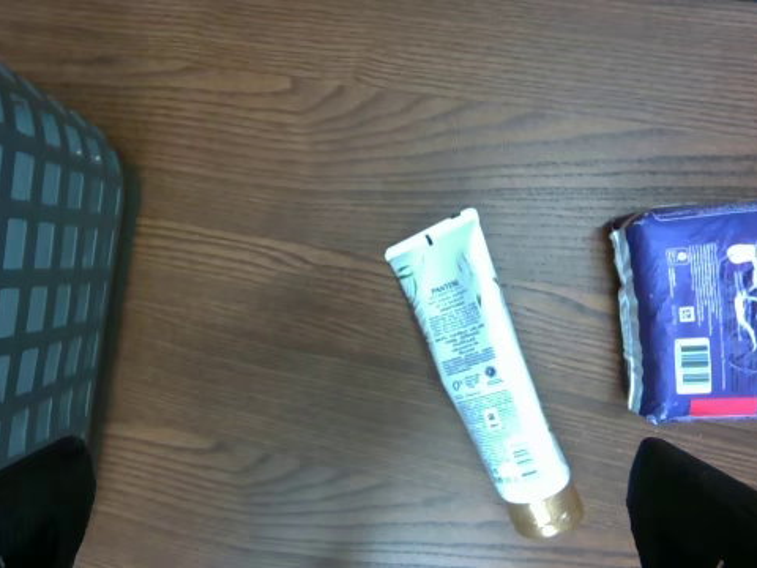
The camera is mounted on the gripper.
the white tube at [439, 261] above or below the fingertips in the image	above
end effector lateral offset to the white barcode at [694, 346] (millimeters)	right 201
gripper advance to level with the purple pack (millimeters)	195
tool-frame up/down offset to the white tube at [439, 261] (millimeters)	down 66
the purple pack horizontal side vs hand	right
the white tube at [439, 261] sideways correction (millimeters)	right 59
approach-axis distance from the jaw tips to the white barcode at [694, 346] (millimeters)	182
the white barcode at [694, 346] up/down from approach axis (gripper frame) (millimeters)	down 91
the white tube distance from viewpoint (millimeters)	347
